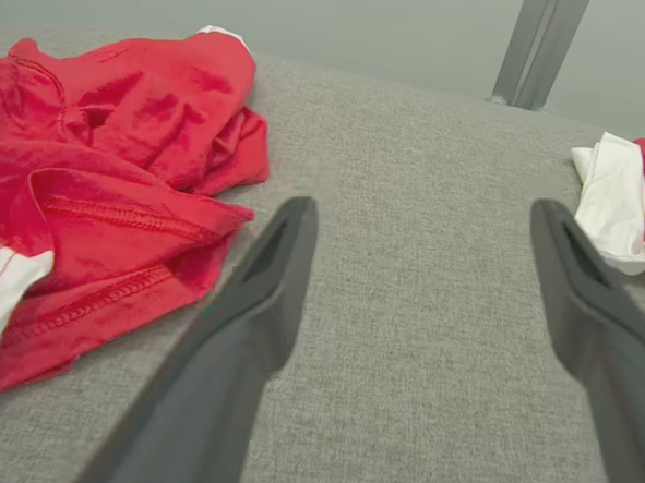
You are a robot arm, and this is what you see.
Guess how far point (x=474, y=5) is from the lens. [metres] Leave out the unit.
0.638
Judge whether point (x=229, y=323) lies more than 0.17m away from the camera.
Nope.
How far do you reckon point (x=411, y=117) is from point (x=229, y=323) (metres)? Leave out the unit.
0.315
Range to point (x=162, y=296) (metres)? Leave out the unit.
0.211
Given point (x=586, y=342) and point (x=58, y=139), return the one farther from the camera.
point (x=58, y=139)
